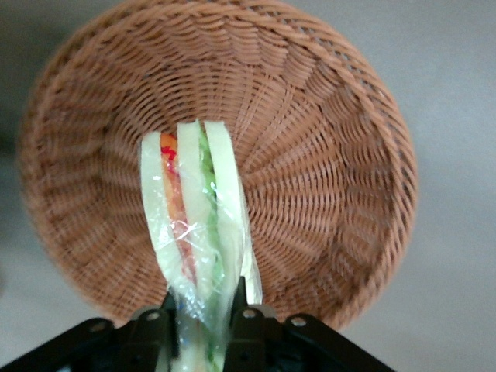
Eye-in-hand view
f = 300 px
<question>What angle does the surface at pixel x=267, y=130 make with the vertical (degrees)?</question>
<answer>85</answer>
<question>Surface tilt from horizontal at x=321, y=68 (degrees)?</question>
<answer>62</answer>
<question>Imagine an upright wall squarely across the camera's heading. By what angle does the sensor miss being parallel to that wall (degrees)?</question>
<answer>68</answer>
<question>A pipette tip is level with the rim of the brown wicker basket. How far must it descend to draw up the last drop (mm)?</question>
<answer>42</answer>
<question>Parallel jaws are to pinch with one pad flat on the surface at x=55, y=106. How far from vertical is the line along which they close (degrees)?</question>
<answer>58</answer>
